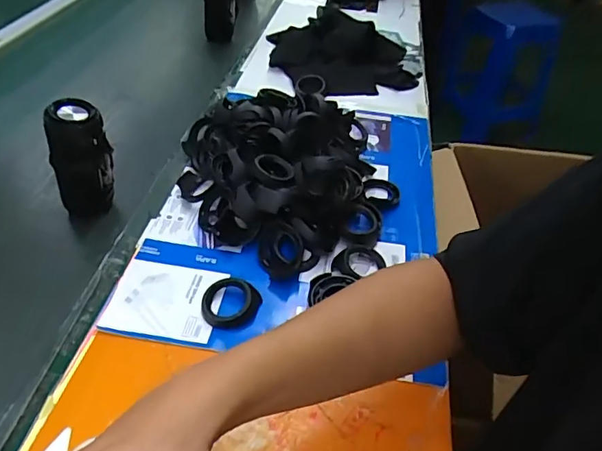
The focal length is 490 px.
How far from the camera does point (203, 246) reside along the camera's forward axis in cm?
64.1

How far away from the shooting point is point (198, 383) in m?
0.30

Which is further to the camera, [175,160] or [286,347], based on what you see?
[175,160]

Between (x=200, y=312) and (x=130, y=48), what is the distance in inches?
32.00

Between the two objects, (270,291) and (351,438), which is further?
(270,291)

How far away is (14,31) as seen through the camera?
3.814ft

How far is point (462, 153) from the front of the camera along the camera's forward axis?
0.95m

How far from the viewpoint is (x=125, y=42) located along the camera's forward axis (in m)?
1.11

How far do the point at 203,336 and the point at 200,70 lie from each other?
82.2 cm

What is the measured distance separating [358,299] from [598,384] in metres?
0.16

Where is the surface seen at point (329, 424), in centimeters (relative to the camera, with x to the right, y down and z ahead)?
(2.7, 18.6, 46.1)

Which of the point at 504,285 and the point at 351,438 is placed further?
the point at 351,438

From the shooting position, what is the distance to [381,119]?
0.88m

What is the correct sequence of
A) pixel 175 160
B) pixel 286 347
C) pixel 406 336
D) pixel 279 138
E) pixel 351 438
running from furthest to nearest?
pixel 175 160 > pixel 279 138 > pixel 351 438 > pixel 406 336 > pixel 286 347

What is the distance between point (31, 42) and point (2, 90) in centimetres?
16.9

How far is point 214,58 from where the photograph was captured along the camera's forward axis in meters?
1.15

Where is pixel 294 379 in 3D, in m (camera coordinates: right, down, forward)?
(-0.005, 0.103, 0.331)

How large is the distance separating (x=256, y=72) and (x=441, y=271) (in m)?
0.73

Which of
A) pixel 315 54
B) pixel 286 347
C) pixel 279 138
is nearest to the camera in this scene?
pixel 286 347

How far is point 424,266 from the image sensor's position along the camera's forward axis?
0.40 m

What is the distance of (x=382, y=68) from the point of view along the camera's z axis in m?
1.02

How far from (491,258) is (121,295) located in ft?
1.31

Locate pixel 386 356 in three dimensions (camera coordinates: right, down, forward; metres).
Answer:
(0.064, 0.098, 0.368)
